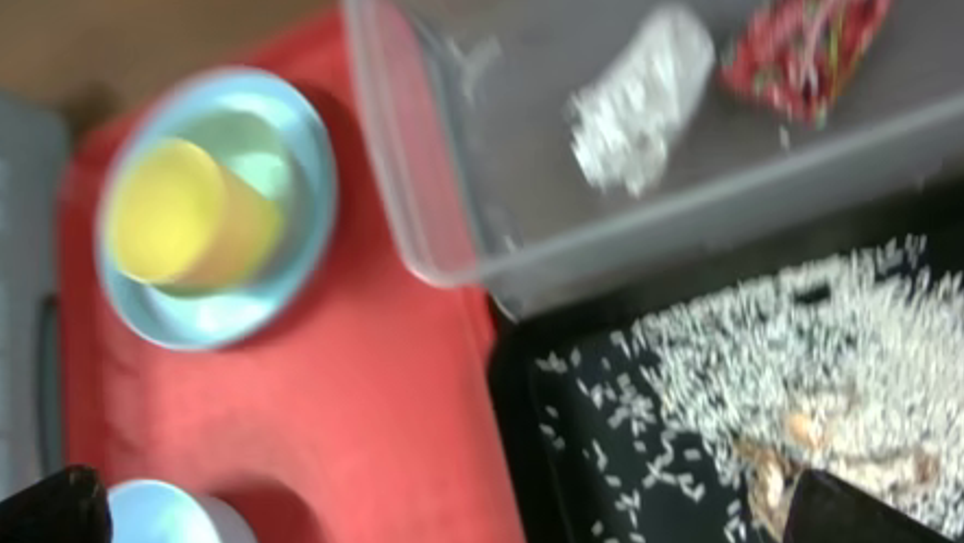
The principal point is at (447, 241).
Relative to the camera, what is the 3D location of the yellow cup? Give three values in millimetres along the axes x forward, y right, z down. (357, -127, -6)
